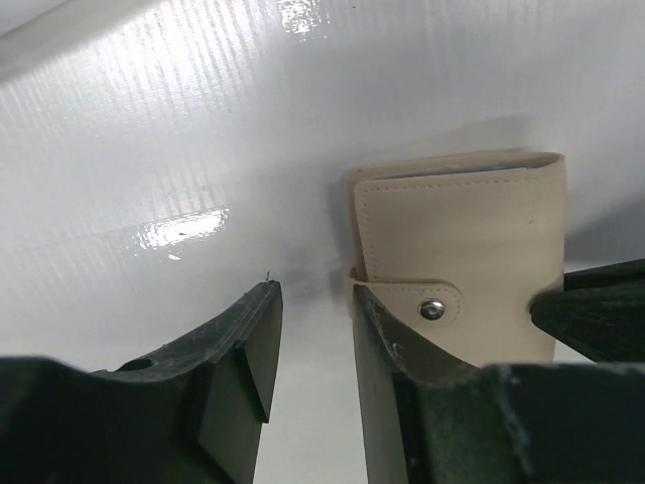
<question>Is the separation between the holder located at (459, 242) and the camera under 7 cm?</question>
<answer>no</answer>
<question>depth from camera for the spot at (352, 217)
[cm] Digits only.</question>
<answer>15.3</answer>
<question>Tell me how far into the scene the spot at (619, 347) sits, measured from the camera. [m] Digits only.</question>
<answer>0.127</answer>
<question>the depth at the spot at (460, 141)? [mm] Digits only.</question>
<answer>151</answer>
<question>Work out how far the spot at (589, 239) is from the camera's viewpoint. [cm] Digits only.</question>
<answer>17.2</answer>
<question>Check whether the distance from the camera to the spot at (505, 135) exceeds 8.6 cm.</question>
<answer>yes</answer>
